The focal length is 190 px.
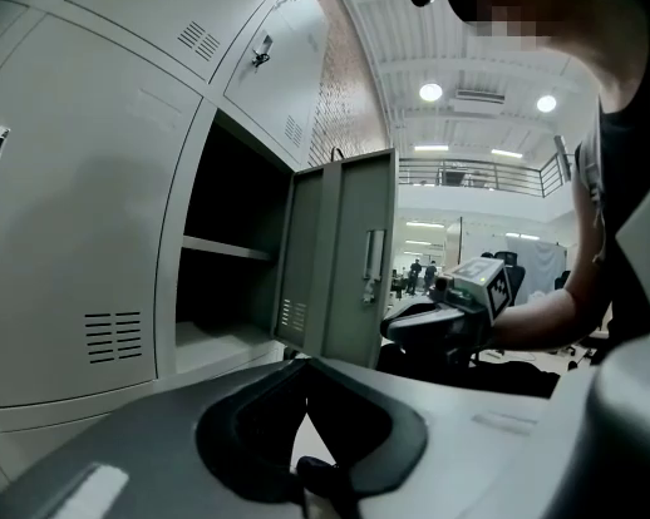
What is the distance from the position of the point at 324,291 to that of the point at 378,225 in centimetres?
16.2

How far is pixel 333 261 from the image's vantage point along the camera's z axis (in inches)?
14.42

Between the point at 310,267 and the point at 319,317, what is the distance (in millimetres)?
106

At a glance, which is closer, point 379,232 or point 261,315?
point 379,232

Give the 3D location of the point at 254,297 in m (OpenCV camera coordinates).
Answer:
(-0.204, 0.110, 0.516)

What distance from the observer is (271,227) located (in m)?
0.499

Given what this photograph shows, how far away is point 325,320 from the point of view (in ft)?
1.192

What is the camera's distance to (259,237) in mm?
522

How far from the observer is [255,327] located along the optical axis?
19.74 inches

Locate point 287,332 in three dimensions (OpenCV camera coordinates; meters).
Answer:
(-0.086, 0.172, 0.418)

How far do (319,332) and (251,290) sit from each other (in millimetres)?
263

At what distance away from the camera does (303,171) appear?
16.99 inches

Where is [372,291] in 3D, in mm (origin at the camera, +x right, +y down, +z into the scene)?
(83, 56, 326)

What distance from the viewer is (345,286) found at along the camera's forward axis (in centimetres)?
35.3

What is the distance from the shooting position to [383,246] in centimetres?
32.0

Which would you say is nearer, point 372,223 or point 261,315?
point 372,223

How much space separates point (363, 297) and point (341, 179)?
0.238m

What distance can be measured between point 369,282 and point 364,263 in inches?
1.36

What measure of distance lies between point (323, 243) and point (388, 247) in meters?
0.129

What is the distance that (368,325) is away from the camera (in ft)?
1.068
